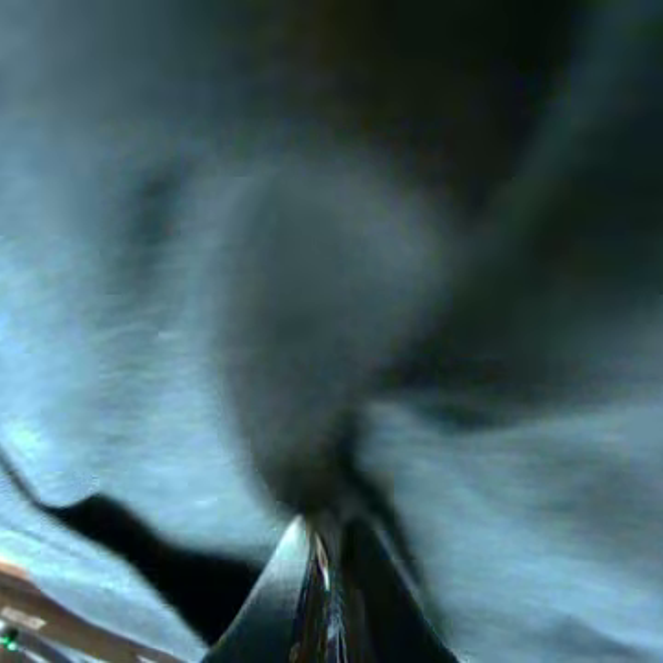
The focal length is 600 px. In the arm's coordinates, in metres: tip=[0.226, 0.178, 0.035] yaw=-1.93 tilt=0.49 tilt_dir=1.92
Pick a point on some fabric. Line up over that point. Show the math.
Fabric: pixel (297, 277)
Going straight down, the gripper lands at: (388, 412)
Offset right in the picture ≈ -0.020 m
Offset up in the picture ≈ 0.024 m
Picture right, in the arm's axes = (cos(yaw), sin(yaw)) = (cos(-1.93), sin(-1.93)) = (-0.352, -0.936)
Picture up, in the arm's axes = (-sin(yaw), cos(yaw)) = (0.936, -0.352)
Move = offset right × picture right + offset up × picture up = -0.020 × (-0.352, -0.936) + 0.024 × (0.936, -0.352) = (0.030, 0.010) m
New position = tip + move = (0.226, 0.178) + (0.030, 0.010) = (0.256, 0.188) m
Distance to move = √(0.030² + 0.010²) = 0.032 m
Already lined up (within 0.02 m)? 0.032 ≥ 0.02, so no
